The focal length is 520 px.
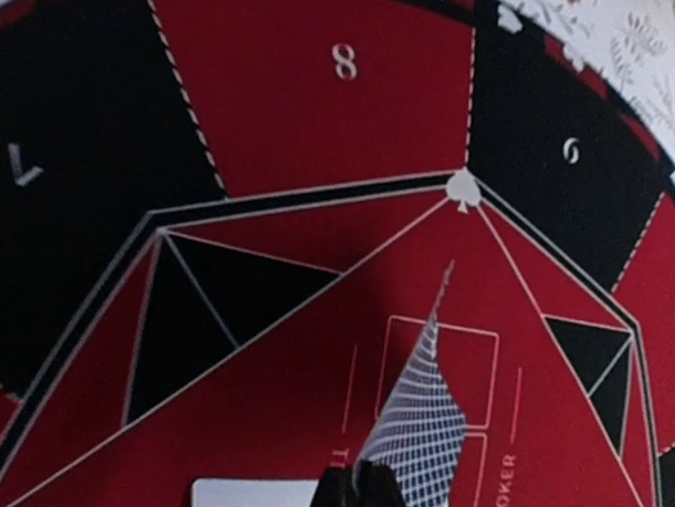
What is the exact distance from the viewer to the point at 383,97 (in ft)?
0.603

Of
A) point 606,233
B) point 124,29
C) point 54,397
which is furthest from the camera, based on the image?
point 606,233

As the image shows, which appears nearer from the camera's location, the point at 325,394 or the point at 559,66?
the point at 325,394

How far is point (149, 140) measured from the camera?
0.152m

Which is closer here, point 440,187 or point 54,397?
point 54,397

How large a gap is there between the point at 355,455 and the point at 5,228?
0.128 meters

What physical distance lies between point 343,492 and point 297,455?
74mm

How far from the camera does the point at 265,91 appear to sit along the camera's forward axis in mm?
168

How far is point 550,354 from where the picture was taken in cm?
19.2

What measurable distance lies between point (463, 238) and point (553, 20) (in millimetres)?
137

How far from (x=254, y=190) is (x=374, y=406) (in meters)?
0.079

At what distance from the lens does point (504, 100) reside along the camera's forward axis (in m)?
0.205

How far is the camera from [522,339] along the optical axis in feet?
0.618

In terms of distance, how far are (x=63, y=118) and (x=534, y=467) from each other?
207 mm

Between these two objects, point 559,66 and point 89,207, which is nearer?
point 89,207

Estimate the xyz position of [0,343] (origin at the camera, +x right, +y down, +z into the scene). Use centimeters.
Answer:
(-9.6, 2.7, 12.7)

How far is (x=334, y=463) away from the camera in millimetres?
156

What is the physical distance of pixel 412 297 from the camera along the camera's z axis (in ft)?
0.573

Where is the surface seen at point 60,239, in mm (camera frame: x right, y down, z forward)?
(-81, -3, 138)

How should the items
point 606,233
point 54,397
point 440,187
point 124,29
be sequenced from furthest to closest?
point 606,233, point 440,187, point 124,29, point 54,397

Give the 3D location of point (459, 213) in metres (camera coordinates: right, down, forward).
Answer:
(0.045, -0.014, 0.187)

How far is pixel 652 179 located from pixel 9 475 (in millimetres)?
299

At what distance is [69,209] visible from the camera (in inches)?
5.53
